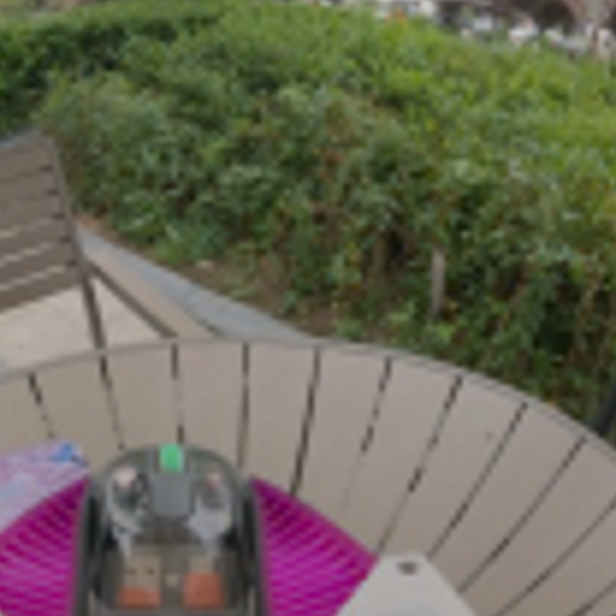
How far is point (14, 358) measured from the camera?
161.1cm

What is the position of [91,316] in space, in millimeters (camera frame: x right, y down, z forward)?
(-430, 20, 977)

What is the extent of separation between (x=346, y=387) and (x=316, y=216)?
153.0 centimetres

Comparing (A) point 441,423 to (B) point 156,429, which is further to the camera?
(A) point 441,423

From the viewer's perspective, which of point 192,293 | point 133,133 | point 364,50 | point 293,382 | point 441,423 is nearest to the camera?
point 441,423

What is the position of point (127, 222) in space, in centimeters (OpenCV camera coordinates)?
(-85.1, -41.3, 234.6)

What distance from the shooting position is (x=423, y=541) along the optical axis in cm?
35.2

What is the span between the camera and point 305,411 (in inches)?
18.12

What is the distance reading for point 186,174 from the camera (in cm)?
229.7

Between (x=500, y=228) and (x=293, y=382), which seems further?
(x=500, y=228)

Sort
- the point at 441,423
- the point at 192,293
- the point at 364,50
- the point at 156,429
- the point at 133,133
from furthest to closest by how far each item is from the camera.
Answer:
the point at 364,50 > the point at 133,133 > the point at 192,293 > the point at 441,423 > the point at 156,429

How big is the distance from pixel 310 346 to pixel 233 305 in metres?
1.502

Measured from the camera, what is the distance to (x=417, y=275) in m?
1.800

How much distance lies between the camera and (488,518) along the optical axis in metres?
0.370

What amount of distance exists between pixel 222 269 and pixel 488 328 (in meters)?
1.153

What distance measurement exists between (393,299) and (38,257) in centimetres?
126.8

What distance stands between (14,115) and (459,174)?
284.3 cm

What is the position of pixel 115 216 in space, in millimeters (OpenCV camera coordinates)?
(-935, -456, 2400)

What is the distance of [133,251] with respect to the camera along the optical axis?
234.9cm

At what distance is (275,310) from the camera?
1.991 metres

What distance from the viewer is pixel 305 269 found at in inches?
78.52

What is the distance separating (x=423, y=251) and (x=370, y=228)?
0.701ft

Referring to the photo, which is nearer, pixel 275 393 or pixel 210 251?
pixel 275 393
